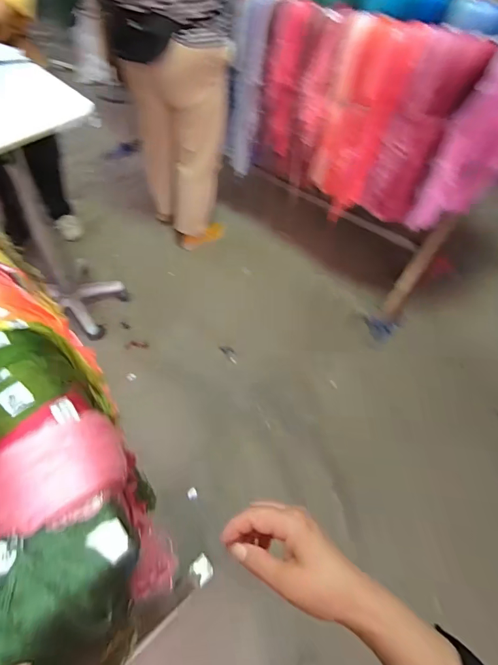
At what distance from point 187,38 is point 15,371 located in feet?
3.703

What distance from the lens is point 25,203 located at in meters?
1.172

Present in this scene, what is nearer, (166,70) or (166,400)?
(166,70)

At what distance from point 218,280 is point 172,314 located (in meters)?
0.245

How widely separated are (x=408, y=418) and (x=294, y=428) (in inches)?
18.67

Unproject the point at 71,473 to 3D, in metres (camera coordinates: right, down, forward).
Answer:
(-0.137, 0.106, 0.310)

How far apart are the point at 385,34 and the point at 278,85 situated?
378mm

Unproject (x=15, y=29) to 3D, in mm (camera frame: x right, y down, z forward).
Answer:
(-715, -924, 1040)

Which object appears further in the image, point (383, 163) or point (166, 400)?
point (166, 400)

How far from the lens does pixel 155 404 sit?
4.758ft

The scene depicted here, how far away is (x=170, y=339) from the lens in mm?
1584

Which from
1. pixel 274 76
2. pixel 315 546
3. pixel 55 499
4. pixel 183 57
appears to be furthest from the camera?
pixel 274 76

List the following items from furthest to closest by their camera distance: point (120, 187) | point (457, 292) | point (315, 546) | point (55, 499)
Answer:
point (120, 187)
point (457, 292)
point (315, 546)
point (55, 499)

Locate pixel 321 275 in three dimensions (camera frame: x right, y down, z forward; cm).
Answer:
(31.5, -26.2, 176.3)

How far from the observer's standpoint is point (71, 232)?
71.00 inches

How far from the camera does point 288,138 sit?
1.331 m

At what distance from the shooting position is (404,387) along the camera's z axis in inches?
60.04

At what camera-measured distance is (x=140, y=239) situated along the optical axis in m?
1.809

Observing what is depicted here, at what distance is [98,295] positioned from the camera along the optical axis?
1.554 meters

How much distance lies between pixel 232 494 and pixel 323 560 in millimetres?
975

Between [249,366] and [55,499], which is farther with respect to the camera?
[249,366]

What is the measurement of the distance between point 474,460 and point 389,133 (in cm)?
108.1

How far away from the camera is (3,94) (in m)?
0.901
